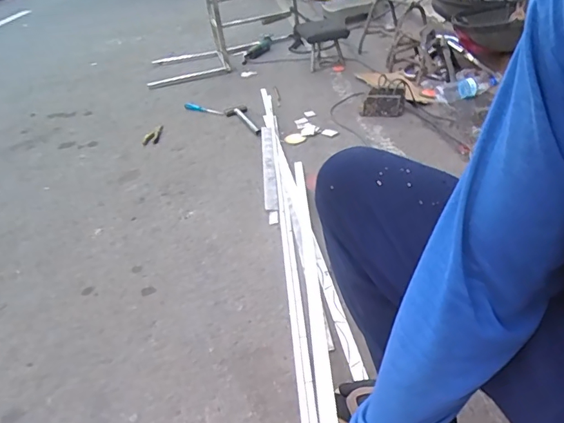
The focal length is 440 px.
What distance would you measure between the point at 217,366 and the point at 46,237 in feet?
2.352

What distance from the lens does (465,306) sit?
1.143ft

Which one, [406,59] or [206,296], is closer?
[206,296]

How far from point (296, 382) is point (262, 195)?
0.656m

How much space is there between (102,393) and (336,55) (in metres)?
1.962

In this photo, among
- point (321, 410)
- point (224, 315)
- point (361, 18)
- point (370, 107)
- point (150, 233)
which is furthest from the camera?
point (361, 18)

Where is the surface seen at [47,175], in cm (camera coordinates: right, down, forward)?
(-81.1, -12.4, 154.9)

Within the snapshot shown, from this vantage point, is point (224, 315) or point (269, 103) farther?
point (269, 103)

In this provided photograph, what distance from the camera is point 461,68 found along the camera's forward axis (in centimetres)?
182.1

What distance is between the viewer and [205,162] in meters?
1.480

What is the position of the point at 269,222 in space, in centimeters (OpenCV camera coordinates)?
(-3.3, 2.9, 120.1)

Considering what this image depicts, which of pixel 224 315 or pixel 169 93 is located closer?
pixel 224 315

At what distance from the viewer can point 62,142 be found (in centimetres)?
177.1

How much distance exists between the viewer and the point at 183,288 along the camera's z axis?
102.7cm

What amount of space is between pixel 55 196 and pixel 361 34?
179.6 cm

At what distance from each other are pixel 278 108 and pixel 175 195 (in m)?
0.667

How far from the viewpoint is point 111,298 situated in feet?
3.381

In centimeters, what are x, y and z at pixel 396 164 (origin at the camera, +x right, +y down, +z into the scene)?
(12.9, -5.3, 49.2)

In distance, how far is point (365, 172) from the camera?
1.613ft

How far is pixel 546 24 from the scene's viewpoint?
9.35 inches

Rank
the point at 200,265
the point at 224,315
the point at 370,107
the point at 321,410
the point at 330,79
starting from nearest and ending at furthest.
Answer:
the point at 321,410
the point at 224,315
the point at 200,265
the point at 370,107
the point at 330,79

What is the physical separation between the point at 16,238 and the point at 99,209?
22.7 centimetres

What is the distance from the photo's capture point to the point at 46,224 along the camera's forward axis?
4.258ft
